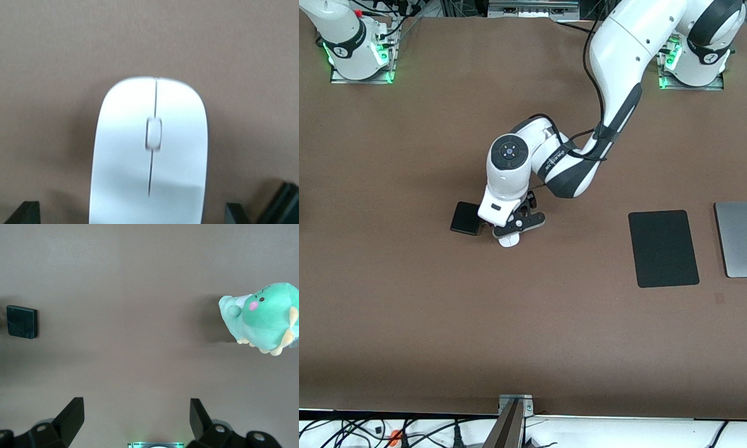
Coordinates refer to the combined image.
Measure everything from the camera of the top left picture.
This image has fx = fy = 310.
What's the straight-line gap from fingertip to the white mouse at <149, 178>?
roughly 2.5 centimetres
